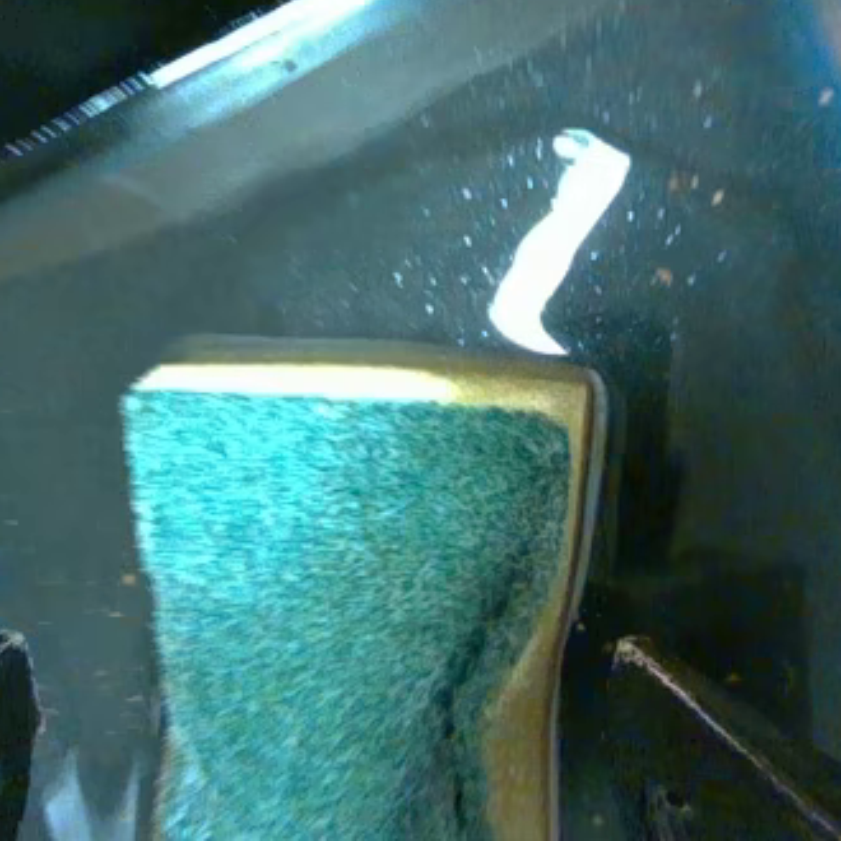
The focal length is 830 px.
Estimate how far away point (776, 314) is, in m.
0.106
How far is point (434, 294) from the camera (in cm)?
11.9
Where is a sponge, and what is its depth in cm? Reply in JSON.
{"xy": [350, 559], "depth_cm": 9.7}
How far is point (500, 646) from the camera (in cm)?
9.5
